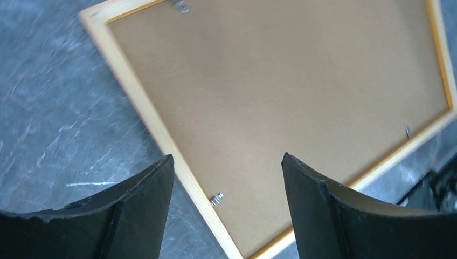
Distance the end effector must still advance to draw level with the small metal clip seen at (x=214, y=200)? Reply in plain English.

Along the gripper's pointing direction, the small metal clip seen at (x=214, y=200) lies ahead of the fingertips by 3.3 centimeters.

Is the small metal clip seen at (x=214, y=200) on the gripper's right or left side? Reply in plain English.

With respect to the fingers, the small metal clip seen at (x=214, y=200) is located on the left.

